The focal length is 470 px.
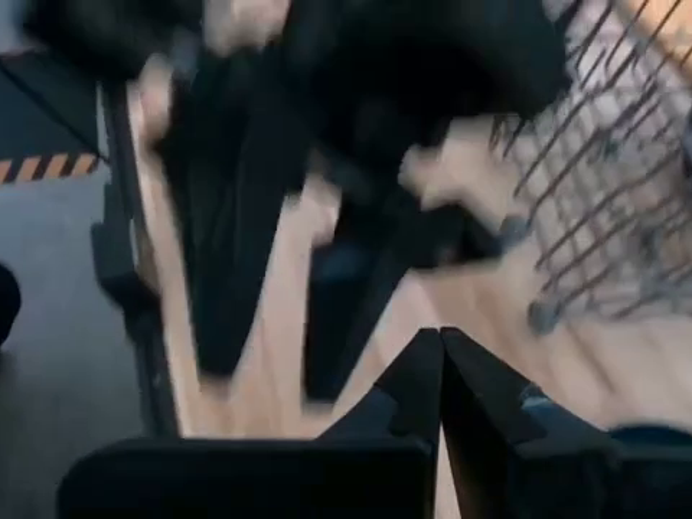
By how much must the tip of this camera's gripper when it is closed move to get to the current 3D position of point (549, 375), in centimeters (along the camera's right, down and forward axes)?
(13.6, 7.1, 23.8)

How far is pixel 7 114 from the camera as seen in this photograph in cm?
136.9

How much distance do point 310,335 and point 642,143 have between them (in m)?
0.48

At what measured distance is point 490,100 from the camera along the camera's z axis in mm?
153

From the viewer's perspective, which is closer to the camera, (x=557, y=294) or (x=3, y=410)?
(x=557, y=294)

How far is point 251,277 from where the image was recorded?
132 millimetres

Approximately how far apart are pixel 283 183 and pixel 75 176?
1361mm

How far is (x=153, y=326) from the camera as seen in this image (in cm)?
34.1

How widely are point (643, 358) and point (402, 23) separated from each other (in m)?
0.35

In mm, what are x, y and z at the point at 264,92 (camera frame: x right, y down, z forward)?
(-22, -45, 130)

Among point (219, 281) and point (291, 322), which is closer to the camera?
point (219, 281)

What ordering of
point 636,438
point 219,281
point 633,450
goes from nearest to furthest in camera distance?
point 633,450
point 219,281
point 636,438

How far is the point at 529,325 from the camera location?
1.199 ft

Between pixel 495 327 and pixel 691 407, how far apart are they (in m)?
0.17

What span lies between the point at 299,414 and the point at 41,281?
106.3 centimetres

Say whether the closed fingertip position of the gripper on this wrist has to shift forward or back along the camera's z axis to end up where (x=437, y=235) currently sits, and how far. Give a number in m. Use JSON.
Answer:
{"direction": "forward", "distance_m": 0.078}

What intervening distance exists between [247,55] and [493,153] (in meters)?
0.37

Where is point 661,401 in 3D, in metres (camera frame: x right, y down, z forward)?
(0.248, 0.112, 0.341)

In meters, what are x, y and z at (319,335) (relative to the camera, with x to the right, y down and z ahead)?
(-0.009, 0.026, 0.163)

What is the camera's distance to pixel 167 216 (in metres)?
0.39

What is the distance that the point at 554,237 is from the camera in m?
0.41

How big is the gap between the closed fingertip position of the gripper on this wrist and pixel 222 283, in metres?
0.06

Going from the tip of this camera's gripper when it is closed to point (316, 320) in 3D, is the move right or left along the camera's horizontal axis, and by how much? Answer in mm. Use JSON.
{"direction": "left", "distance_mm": 32}

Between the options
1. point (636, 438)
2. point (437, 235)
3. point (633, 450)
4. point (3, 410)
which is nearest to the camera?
point (633, 450)

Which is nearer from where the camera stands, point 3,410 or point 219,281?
point 219,281

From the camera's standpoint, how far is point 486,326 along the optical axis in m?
0.36

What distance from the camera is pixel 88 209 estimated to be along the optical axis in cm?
125.4
